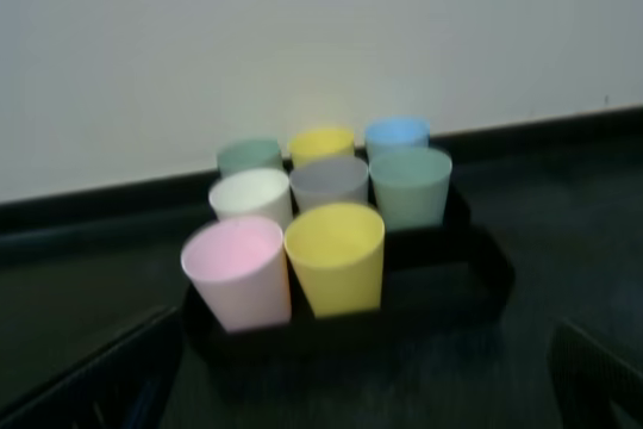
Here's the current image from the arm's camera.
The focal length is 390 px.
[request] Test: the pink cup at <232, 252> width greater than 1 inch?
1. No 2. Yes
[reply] 2
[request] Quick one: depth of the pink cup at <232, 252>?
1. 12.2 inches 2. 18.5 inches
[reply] 1
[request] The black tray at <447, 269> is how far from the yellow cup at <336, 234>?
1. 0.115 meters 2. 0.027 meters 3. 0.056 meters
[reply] 1
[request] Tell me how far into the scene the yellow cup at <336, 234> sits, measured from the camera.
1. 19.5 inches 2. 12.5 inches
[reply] 2
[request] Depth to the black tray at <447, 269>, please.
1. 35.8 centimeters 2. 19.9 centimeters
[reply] 1
